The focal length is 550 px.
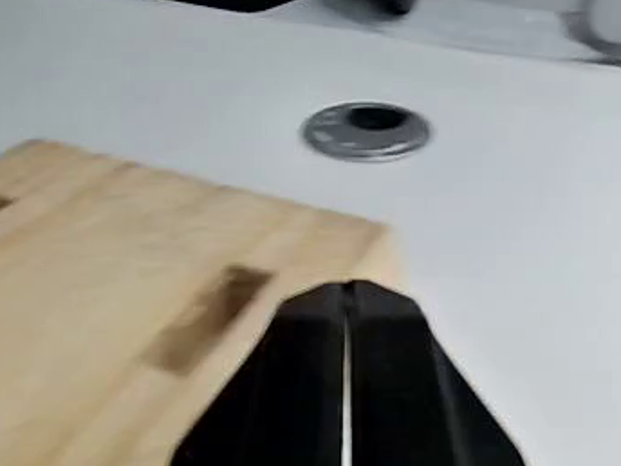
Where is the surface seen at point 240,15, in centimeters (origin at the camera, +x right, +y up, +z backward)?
(-5.2, 16.5, -43.6)

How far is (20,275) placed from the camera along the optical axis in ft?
0.512

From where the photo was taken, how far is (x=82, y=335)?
13.5 cm

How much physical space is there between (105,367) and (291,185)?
114 mm

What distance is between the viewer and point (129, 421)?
112 millimetres

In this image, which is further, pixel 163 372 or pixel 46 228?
pixel 46 228

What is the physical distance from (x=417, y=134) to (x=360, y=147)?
0.028 metres

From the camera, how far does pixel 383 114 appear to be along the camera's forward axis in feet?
0.870

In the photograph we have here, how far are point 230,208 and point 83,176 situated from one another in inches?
2.31

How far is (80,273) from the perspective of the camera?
15.5 cm

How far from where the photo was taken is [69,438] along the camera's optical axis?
0.362 ft

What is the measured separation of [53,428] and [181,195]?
9.3 cm

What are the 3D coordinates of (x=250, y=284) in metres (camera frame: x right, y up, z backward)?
(-0.016, -0.014, -0.149)

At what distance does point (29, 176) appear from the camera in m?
0.202

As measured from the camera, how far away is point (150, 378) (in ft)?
0.400

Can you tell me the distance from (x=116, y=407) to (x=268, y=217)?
0.258ft

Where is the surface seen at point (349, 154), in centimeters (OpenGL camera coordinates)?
(1.7, 3.3, -23.7)

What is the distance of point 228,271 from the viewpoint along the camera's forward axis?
0.154m
